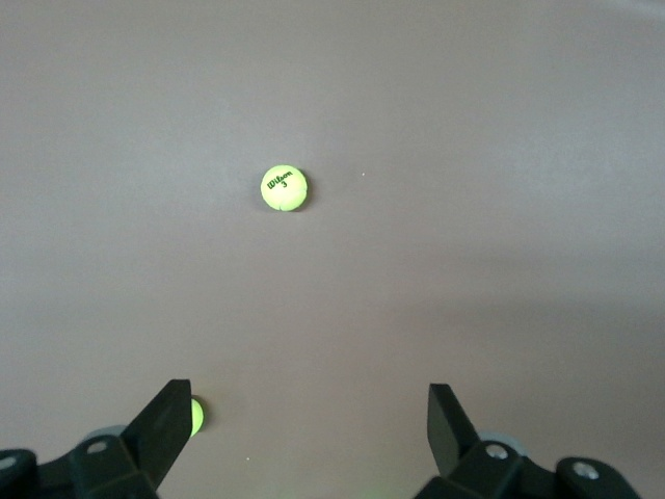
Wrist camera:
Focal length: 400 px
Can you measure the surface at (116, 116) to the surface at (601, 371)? 891 millimeters
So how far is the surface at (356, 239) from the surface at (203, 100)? 330 millimeters
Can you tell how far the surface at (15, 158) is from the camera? 666 millimeters
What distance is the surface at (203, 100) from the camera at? 638 millimeters
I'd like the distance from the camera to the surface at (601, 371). 652 millimeters
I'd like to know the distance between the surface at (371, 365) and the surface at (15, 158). 688 millimeters
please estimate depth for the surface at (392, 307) 659 millimeters
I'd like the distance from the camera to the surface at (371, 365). 674 millimeters
